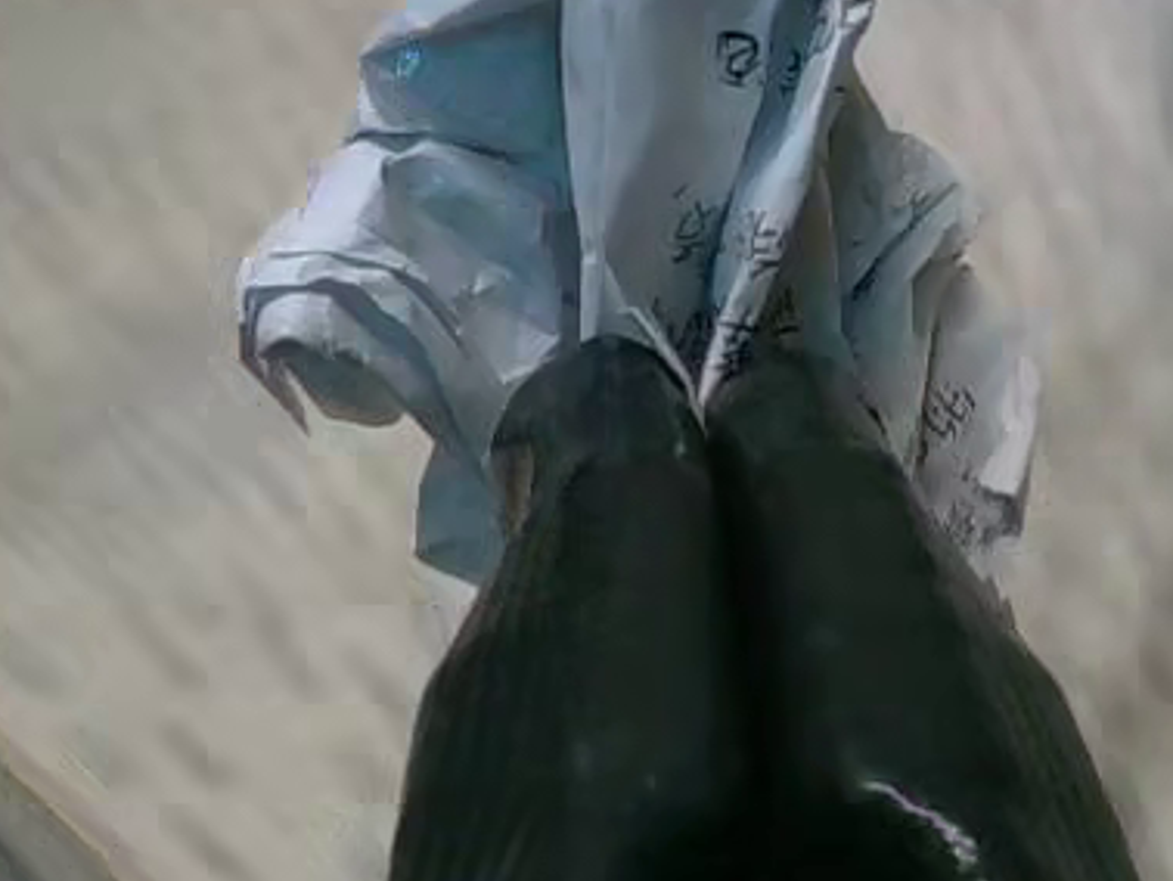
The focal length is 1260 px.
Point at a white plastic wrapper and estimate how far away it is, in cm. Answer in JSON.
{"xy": [622, 131], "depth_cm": 10.0}
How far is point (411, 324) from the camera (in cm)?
10.5
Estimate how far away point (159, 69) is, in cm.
33.0
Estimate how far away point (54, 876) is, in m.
0.17
